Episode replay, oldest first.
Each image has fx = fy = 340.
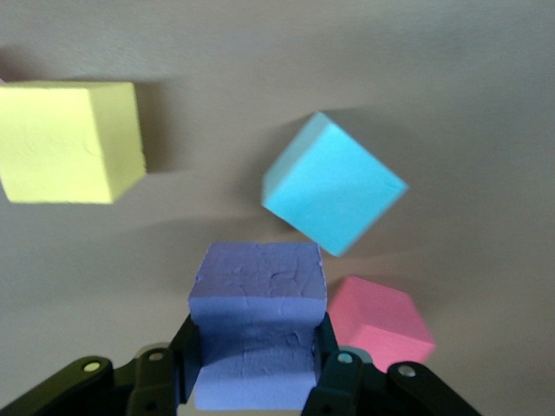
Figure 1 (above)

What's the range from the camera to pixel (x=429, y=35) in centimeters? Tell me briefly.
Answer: Maybe 21.4 cm.
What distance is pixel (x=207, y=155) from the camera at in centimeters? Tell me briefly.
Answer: Depth: 24.4 cm.
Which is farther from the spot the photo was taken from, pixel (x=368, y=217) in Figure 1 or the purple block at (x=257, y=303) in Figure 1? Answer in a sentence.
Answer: That would be pixel (x=368, y=217) in Figure 1.
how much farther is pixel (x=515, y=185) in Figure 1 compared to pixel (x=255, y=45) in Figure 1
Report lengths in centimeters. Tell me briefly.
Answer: 4.3 cm more distance.
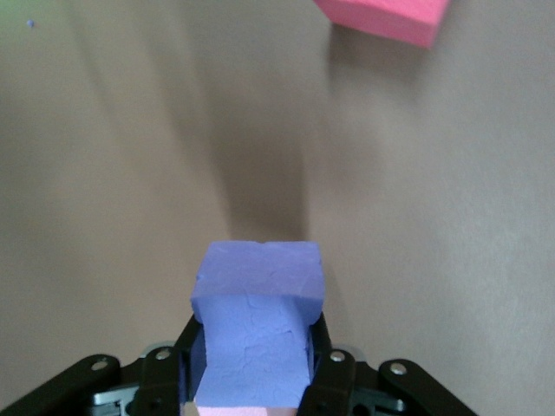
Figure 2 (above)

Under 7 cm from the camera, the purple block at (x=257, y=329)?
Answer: No.
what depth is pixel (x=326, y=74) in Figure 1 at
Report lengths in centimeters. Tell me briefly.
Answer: Close to 22.3 cm.
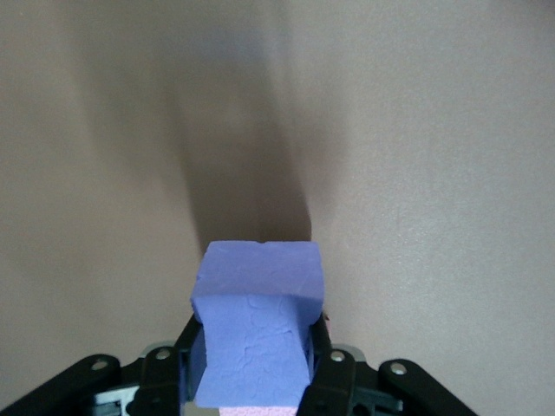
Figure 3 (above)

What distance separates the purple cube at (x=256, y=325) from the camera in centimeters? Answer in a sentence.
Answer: That's 13.9 cm.
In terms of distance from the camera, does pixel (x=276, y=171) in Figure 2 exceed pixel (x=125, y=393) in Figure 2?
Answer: Yes.
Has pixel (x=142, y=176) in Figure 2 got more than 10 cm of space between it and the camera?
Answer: Yes.
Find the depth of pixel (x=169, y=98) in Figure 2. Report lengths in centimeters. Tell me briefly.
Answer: 25.5 cm from the camera.
